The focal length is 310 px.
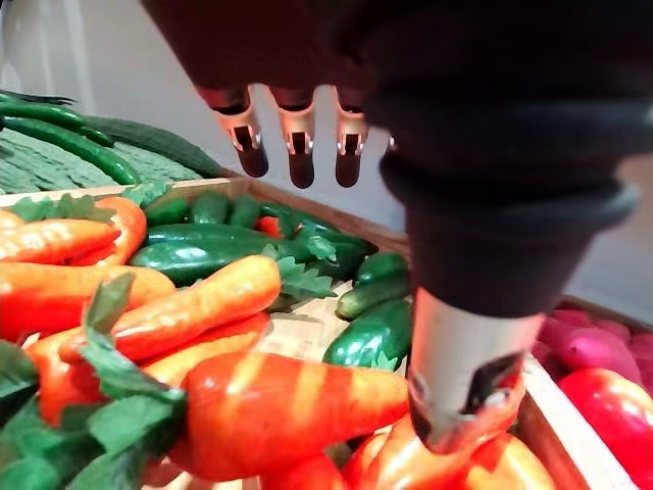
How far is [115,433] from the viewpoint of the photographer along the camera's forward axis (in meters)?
0.072

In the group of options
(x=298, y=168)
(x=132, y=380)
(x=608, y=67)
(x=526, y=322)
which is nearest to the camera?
(x=608, y=67)

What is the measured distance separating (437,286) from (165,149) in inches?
18.29

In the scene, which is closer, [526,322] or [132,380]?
[526,322]

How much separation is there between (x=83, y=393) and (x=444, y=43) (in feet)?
0.412

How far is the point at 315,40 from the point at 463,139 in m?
0.037

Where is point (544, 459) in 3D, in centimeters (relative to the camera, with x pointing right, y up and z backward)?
(7.5, -7.4, -11.1)

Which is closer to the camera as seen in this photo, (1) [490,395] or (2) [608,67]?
(2) [608,67]

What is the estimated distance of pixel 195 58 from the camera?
0.076 meters

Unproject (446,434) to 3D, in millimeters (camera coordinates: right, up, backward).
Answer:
(28, -45, -77)

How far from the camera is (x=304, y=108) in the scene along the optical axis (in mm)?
159

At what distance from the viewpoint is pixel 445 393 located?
7.2 cm

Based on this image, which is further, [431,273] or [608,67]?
[431,273]

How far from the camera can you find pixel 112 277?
0.135 metres

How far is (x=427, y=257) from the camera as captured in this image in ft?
0.206

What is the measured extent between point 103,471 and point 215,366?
0.030m

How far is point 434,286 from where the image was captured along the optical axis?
0.065 meters

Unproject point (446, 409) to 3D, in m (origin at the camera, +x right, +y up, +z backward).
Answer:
(0.026, -0.037, -0.074)

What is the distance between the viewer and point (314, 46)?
0.063 m

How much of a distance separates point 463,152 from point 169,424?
0.094 m

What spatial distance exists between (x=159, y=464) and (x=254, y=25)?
0.119 metres

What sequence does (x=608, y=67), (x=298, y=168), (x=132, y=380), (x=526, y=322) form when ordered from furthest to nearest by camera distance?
(x=298, y=168) → (x=132, y=380) → (x=526, y=322) → (x=608, y=67)

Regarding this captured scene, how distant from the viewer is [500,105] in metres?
0.045
